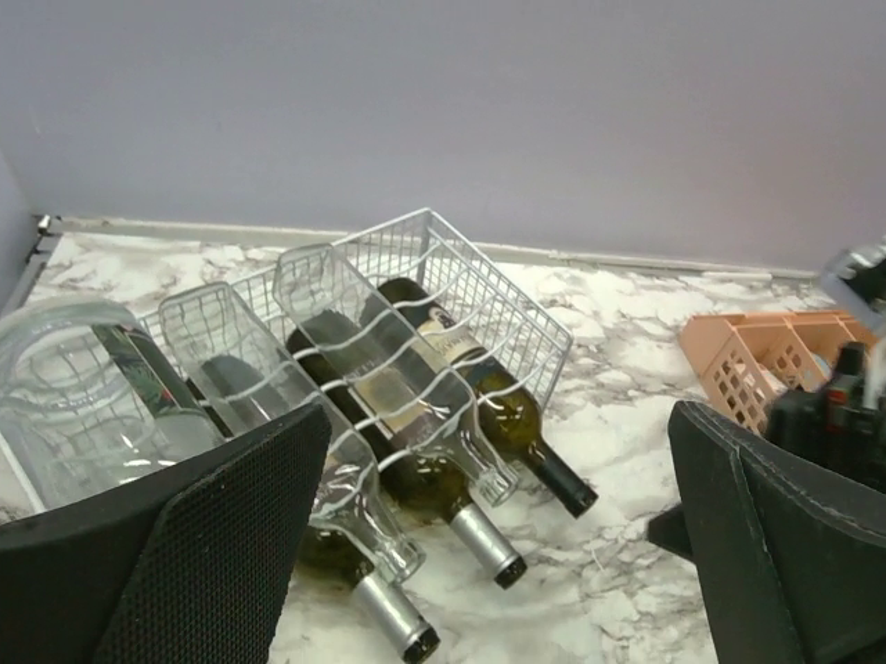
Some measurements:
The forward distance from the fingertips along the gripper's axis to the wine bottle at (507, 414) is 21.5cm.
